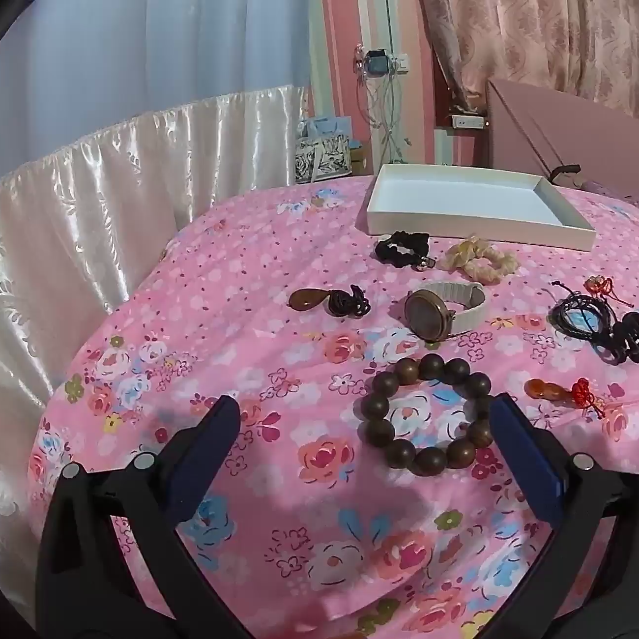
The true width of the watch is 6.8 centimeters.
The true width of the black scrunchie seen at [416, 243] is 6.3 centimeters.
The range from the camera to the brown pendant seen at [306, 298] is 29.9 centimeters.
From the cream scrunchie seen at [459, 256] to the brown pendant seen at [306, 298] it is 16.8 centimeters.
